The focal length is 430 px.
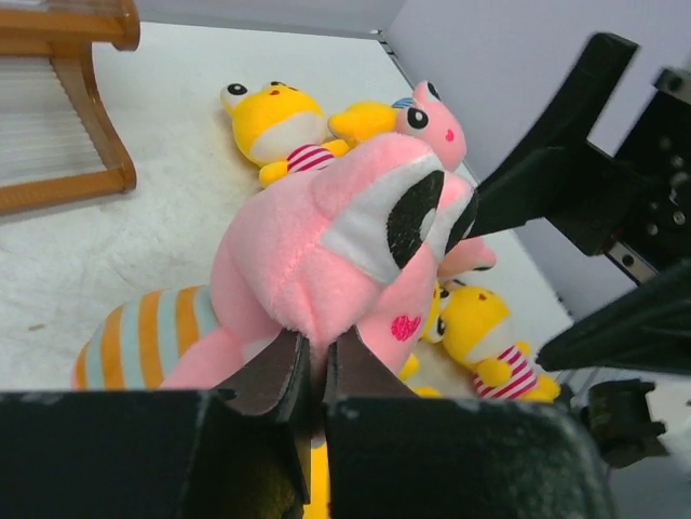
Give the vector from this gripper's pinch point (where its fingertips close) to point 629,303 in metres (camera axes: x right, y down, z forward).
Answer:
(0.114, -0.002, 0.010)

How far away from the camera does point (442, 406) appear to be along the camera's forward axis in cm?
3.2

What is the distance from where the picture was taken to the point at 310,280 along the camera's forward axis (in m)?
0.12

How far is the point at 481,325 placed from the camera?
49.9 centimetres

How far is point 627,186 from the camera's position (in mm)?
209

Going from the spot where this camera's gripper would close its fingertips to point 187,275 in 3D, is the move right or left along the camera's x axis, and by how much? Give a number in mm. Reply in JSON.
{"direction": "left", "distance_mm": 149}

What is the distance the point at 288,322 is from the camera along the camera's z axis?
117 mm

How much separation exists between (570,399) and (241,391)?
66.7cm

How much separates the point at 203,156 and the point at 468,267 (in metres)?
0.35

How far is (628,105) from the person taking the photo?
662 mm

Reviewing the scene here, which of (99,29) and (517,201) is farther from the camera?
(99,29)

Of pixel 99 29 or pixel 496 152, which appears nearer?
pixel 99 29

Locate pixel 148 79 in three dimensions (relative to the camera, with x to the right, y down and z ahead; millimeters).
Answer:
(-234, -222, 506)

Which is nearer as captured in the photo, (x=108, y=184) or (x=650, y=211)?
(x=650, y=211)

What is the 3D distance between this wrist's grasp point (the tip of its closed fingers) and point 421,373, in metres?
0.39

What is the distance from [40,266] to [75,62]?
19.6cm

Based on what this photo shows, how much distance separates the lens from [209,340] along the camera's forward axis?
145 millimetres

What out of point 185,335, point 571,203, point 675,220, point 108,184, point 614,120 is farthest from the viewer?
point 614,120

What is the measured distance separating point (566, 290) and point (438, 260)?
0.75 meters

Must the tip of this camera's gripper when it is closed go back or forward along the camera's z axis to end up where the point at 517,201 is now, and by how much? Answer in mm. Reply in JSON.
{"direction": "forward", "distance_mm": 77}

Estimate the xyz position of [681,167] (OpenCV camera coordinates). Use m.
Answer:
(0.159, -0.046, 0.197)

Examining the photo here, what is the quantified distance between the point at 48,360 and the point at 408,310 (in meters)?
0.31

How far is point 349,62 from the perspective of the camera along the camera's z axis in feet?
2.48

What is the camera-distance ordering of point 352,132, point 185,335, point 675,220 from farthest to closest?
point 352,132 → point 675,220 → point 185,335

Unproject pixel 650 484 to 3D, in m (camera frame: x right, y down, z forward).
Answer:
(0.470, 0.337, 0.642)

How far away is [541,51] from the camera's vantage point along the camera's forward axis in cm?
72.2

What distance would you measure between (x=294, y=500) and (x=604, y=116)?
0.81m
